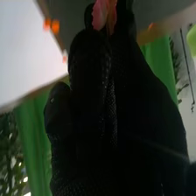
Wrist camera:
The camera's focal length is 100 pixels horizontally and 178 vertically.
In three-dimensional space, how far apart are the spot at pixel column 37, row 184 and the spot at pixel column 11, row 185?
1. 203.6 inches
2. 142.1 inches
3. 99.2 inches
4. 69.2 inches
4

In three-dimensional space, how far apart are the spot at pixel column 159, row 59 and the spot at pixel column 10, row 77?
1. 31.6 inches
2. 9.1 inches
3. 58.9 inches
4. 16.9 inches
3

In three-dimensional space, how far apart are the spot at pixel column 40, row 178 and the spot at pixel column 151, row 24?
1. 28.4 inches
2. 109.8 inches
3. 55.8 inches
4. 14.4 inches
3

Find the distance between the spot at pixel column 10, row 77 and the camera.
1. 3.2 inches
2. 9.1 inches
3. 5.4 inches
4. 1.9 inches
2

